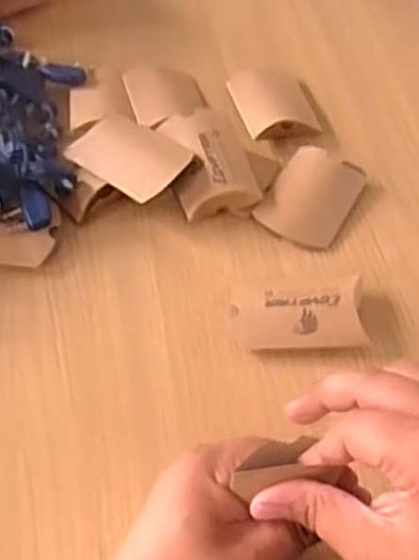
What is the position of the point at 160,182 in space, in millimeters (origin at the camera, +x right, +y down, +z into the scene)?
(-34, -67, 526)

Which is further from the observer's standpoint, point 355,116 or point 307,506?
point 355,116

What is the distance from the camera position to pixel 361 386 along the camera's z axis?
325 mm

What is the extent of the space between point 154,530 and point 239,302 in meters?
0.19

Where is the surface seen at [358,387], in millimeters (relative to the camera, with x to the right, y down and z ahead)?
(66, 48, 326)

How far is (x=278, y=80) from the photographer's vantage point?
642 millimetres

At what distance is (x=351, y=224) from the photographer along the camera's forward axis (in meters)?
0.54

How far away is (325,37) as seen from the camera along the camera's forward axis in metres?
0.70

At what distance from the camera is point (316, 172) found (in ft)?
1.83

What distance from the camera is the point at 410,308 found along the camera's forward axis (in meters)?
0.50

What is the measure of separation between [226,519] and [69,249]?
0.26m

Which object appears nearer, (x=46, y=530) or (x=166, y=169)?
(x=46, y=530)

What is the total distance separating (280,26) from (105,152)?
253 mm

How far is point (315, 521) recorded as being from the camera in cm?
31.1

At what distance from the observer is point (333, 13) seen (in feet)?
2.37

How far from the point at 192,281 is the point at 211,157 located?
10.0 centimetres

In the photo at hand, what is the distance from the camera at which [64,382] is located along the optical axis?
1.498 ft

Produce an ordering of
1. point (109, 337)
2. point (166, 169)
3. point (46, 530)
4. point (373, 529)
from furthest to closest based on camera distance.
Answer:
point (166, 169) > point (109, 337) > point (46, 530) > point (373, 529)

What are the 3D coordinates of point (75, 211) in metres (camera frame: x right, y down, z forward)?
(-0.096, -0.049, 0.538)

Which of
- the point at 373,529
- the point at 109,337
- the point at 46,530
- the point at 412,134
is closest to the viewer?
the point at 373,529

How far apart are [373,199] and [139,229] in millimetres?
175

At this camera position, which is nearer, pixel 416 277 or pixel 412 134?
pixel 416 277

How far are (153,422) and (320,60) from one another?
0.39m
